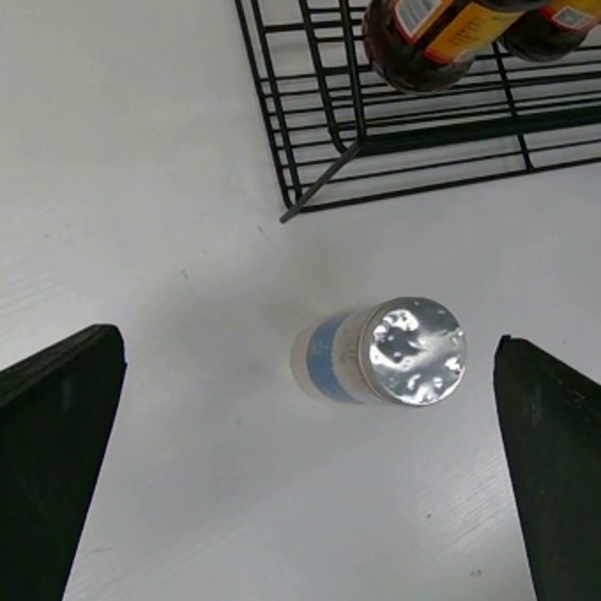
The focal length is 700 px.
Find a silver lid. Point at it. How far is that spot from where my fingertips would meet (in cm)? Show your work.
Where the fingertips would meet: pixel (304, 345), depth ~ 14.9 cm
Silver lid: pixel (412, 349), depth ~ 36.4 cm
Forward = object depth - fingertip depth = 36.4 - 14.9 = 21.5 cm
Right of the fingertips ~ 4.8 cm
Down from the fingertips ~ 2.6 cm
Total distance = sqrt(forward**2 + right**2 + down**2) = sqrt(21.5**2 + 4.8**2 + 2.6**2) = 22.2 cm
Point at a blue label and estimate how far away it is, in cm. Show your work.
Pixel: (319, 357)
Edges: (324, 321), (330, 397)
Size in the image = sqrt((330 - 324)**2 + (397 - 321)**2) = 76 px
True size ~ 4.8 cm
Distance from the camera = focal length * true size / size in the image = 700 * 4.8 / 76 = 44.2 cm
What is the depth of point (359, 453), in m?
0.498
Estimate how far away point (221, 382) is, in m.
0.475
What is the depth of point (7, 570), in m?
0.099
